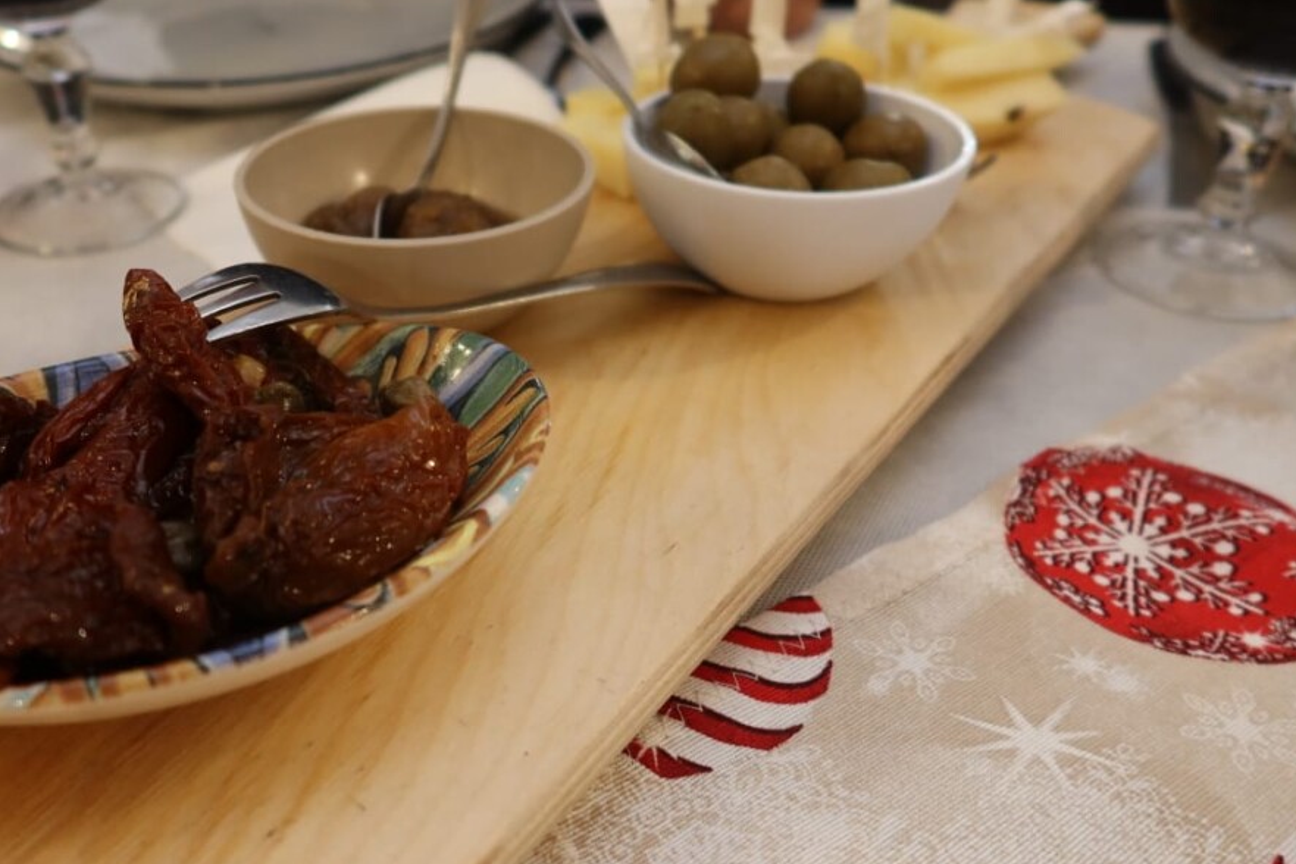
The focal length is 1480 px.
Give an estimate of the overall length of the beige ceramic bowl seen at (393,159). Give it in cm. 10.9
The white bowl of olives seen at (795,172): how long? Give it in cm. 10.1
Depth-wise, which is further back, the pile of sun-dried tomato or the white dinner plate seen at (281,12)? white dinner plate
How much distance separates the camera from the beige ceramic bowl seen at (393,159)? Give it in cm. 48.8
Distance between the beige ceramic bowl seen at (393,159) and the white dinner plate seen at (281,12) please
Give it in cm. 24.3
